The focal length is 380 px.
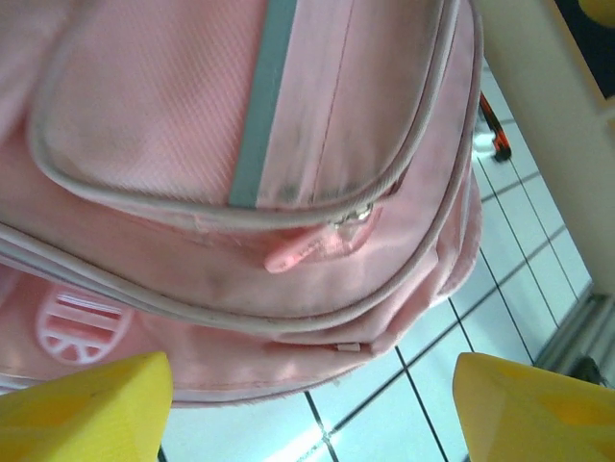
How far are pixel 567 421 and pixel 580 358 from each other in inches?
23.36

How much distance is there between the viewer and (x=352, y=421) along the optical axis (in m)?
0.283

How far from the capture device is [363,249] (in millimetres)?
164

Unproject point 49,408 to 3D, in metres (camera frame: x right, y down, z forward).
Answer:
(-0.047, 0.032, 0.069)

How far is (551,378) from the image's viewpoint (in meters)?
0.072

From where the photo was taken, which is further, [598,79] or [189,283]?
[598,79]

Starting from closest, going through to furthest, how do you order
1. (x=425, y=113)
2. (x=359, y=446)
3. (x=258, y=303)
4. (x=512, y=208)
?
(x=425, y=113) < (x=258, y=303) < (x=359, y=446) < (x=512, y=208)

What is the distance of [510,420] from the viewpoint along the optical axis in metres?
0.068

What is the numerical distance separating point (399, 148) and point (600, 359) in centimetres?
63.1

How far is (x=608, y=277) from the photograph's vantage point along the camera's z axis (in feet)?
2.161

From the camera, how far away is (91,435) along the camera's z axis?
2.55 inches

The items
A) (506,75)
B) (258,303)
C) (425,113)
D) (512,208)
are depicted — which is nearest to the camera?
(425,113)

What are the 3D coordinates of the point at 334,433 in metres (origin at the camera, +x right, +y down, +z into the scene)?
(0.021, 0.144, 0.272)

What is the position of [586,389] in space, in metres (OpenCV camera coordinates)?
(0.051, 0.028, 0.068)

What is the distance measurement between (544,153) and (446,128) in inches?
24.12

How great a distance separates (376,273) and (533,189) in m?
0.567

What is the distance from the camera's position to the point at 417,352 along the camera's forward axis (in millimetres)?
345

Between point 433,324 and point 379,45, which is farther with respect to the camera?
point 433,324

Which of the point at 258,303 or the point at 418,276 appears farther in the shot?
the point at 418,276

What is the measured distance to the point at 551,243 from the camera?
59.0cm

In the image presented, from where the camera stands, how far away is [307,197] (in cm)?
13.1

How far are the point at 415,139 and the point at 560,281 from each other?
0.564 metres
